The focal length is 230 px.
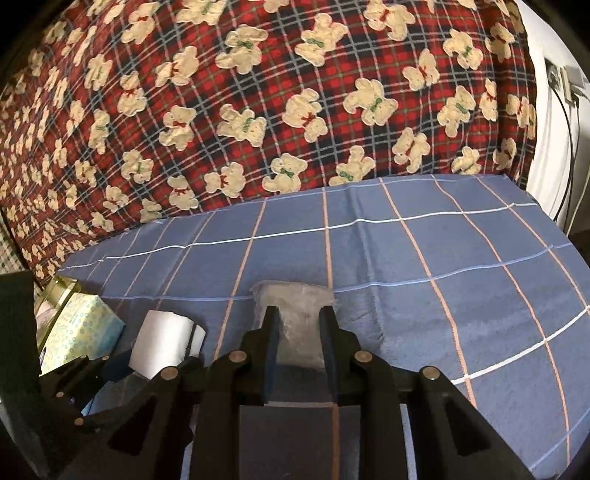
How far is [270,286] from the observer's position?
0.141m

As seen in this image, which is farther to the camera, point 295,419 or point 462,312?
point 462,312

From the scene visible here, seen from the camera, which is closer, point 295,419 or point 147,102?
point 295,419

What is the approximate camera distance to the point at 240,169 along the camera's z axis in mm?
327

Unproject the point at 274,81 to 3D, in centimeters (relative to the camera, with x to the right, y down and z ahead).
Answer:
(-3.0, -23.0, 23.7)

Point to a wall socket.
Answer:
(568, 85)

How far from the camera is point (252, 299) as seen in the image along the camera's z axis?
0.195 metres

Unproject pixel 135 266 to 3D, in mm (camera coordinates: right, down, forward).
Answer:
(-252, 19, 287)

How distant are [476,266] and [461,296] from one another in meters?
0.043

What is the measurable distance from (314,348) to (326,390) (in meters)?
0.030

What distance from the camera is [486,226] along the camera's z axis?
0.195 meters

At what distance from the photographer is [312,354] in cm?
13.0

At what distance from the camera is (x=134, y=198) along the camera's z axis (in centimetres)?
33.9

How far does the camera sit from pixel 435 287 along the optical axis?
0.526ft

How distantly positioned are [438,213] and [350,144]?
6.23 inches

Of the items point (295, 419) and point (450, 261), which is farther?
point (450, 261)

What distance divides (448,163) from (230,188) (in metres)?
0.366

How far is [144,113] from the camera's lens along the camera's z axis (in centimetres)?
23.5
